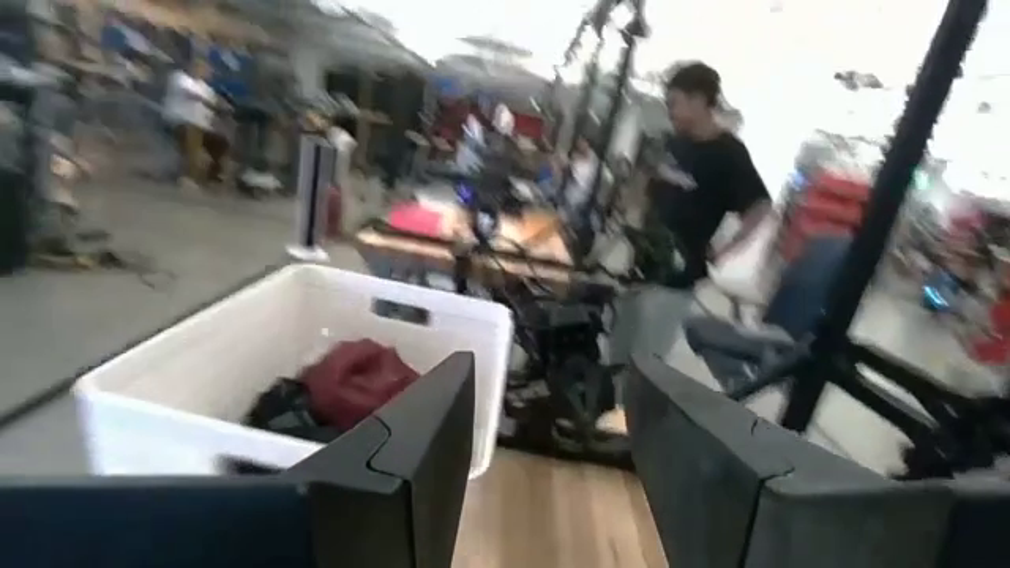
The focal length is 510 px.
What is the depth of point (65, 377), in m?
2.02
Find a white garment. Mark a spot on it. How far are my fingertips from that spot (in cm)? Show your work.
Where the fingertips would meet: pixel (556, 378), depth ≈ 11.0 cm
White garment: pixel (191, 95), depth ≈ 460.1 cm
Ahead = object depth - fingertip depth = 460.1 - 11.0 = 449.1 cm
Right of the fingertips ≈ -289.2 cm
Down from the fingertips ≈ -177.6 cm
Straight-line distance = √(ahead² + right² + down²) = √(449.1² + (-289.2)² + (-177.6)²) = 562.9 cm
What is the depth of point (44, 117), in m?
3.15
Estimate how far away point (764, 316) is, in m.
2.42
